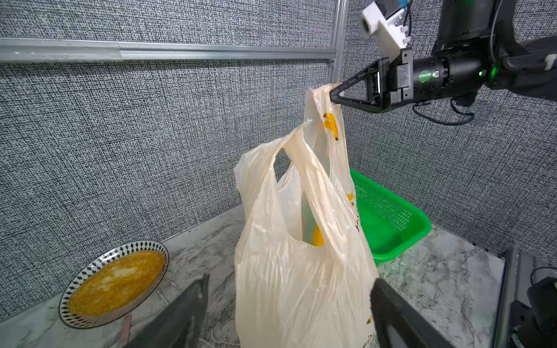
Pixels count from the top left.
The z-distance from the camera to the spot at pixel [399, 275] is 50.9 cm.
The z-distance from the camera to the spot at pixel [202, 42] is 49.3 cm.
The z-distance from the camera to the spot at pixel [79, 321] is 38.3 cm.
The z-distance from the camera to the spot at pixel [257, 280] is 19.1 cm.
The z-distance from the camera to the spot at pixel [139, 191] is 52.9 cm.
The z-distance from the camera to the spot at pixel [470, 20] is 23.9 cm.
